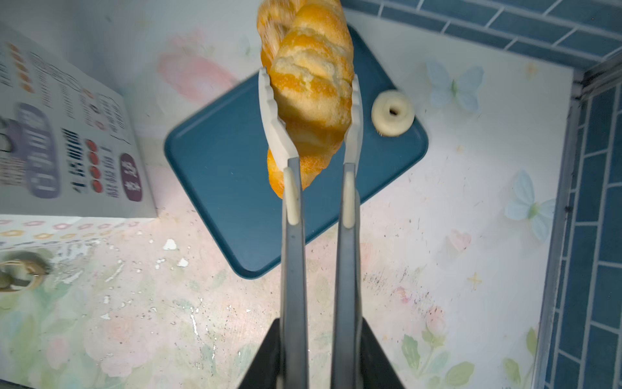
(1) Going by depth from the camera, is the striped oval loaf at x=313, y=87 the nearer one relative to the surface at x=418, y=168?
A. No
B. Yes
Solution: B
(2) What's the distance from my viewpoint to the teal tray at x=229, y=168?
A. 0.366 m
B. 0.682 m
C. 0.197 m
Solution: A
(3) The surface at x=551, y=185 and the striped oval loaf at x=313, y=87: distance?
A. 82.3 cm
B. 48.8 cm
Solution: B
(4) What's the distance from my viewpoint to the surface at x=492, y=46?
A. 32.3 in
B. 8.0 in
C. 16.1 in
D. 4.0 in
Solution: C
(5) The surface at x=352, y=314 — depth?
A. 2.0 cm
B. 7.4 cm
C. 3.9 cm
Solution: B
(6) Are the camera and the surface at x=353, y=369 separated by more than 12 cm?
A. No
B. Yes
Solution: A
